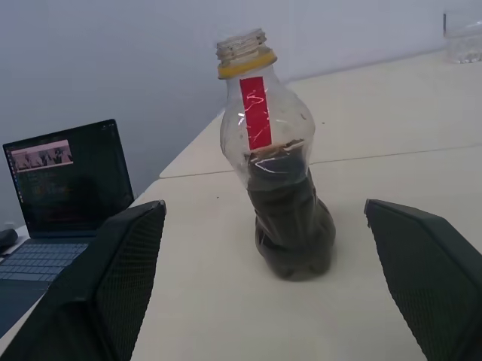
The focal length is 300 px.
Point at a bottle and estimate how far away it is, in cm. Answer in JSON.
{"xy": [268, 124], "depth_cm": 15.5}
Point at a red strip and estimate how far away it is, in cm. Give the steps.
Pixel: (257, 114)
Endpoints: (245, 114), (268, 111)
Apparent size = sqrt((268 - 245)**2 + (114 - 111)**2) = 23 px
Physical size ~ 1.2 cm
Distance = focal length * physical size / apparent size = 300 * 1.2 / 23 = 15.7 cm
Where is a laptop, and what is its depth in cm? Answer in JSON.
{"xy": [46, 167], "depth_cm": 61.4}
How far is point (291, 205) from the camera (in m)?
0.164
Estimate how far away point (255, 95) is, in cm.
15.1
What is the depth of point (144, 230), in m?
0.081
